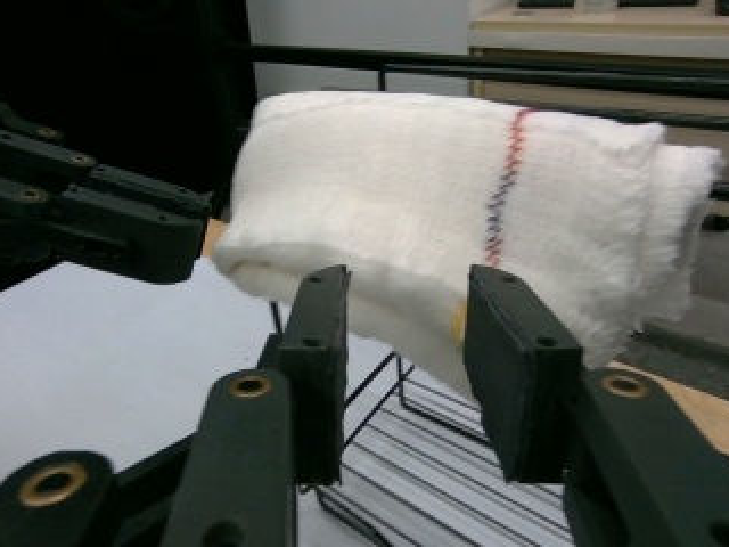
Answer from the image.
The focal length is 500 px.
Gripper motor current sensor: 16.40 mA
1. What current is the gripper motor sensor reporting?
The gripper motor current sensor reads 16.40 mA.
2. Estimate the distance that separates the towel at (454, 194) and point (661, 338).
141.1 centimeters
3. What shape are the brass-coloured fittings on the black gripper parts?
Round, like small rings
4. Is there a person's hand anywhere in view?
No, there isn't.
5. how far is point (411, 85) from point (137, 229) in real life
146.7 centimeters
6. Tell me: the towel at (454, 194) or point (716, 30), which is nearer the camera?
The towel at (454, 194)
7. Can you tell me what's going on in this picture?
Black robot grippers are near a folded white cloth with a red and blue stitched line, which hangs over a black wire rack on a table.
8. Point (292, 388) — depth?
7.4 centimeters
